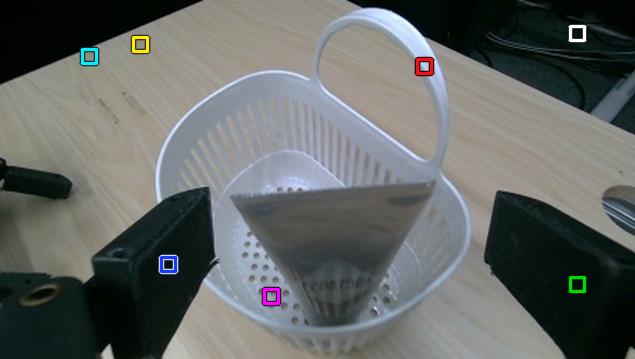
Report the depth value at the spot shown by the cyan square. 0.398 meters
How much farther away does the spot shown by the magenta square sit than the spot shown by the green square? 0.154 meters
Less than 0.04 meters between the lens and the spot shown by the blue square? no
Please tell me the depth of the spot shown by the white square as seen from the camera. 1.525 meters
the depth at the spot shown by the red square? 0.124 meters
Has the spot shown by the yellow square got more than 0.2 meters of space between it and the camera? yes
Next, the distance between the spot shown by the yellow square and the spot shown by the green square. 0.482 meters
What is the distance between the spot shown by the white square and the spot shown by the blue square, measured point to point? 2.050 meters
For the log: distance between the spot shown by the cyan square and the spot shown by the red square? 0.437 meters
